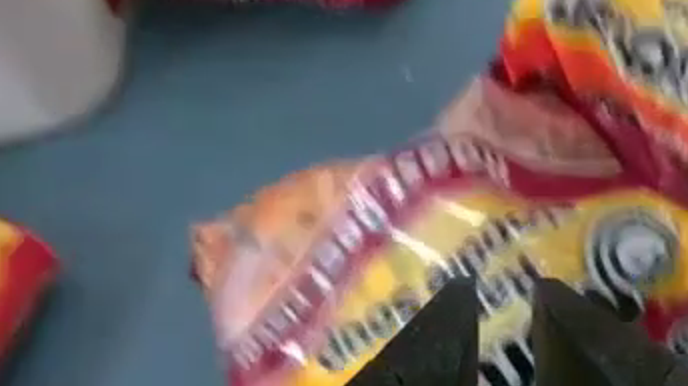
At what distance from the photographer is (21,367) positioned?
0.715 feet

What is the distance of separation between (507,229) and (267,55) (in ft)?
0.495

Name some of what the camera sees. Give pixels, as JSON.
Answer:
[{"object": "red-and-yellow packet", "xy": [489, 297]}]

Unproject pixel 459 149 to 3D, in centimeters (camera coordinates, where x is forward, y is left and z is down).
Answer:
(15.0, -2.7, -1.0)

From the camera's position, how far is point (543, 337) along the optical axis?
0.300 ft

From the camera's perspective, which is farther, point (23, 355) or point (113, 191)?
point (113, 191)

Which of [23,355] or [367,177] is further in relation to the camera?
[23,355]

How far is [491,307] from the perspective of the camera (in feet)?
0.426

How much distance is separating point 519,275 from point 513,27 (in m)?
0.072

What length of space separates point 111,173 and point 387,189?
0.135m

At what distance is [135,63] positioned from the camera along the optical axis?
27.8 centimetres

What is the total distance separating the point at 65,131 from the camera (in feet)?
0.883

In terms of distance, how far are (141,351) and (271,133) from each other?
0.272ft

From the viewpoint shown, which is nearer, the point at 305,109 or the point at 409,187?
the point at 409,187

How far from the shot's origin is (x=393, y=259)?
0.144 metres

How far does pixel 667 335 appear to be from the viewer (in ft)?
0.414

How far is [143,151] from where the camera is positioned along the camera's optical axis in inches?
9.86

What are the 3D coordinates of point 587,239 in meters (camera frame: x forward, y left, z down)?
(0.129, -0.051, 0.010)
